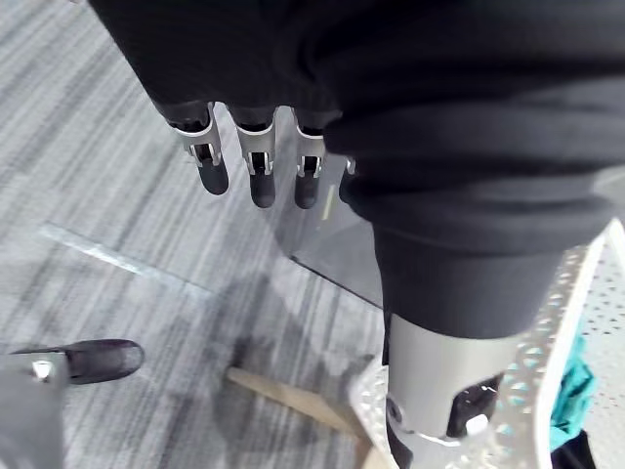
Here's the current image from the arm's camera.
Query: What's the depth to the spot at (56, 145)?
Result: Close to 52.3 centimeters.
Query: How far into the scene is the spot at (85, 53), counting from the camera?
Result: The depth is 58.3 centimeters.
Query: Can you measure the spot at (304, 193) to the spot at (85, 53)?
Result: I get 69.3 centimeters.
